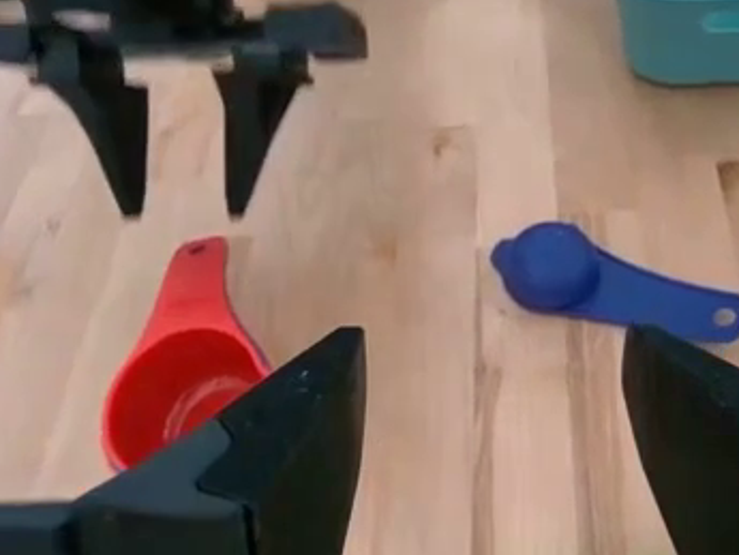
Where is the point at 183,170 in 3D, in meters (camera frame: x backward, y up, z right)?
(-0.484, 0.074, -0.126)

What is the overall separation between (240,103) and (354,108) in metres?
0.170

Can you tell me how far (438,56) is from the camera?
1.590 ft

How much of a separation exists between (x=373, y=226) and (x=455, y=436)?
0.140 meters

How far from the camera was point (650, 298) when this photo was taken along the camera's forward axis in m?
0.349

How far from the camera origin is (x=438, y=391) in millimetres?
357

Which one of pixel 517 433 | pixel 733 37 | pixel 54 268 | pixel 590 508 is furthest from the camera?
pixel 54 268

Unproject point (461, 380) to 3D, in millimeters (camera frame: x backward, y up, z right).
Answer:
(-356, -52, 48)

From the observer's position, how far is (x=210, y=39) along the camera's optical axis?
320mm

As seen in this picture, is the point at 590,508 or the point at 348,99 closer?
the point at 590,508

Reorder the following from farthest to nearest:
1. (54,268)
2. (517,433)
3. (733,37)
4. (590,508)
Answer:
(54,268), (733,37), (517,433), (590,508)

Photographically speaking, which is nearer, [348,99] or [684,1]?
[684,1]

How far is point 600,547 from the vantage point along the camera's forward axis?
300 millimetres

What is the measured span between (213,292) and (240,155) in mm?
71

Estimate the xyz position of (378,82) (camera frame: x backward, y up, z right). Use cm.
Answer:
(-48.4, 13.7, 0.7)

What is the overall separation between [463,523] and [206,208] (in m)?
0.258

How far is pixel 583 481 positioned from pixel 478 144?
0.216 metres

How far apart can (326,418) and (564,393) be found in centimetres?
28.1

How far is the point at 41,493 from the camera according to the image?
0.382 m

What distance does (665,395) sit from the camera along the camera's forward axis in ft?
0.289

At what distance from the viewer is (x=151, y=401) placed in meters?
0.354

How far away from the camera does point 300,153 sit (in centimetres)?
46.7

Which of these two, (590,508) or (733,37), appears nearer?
(590,508)
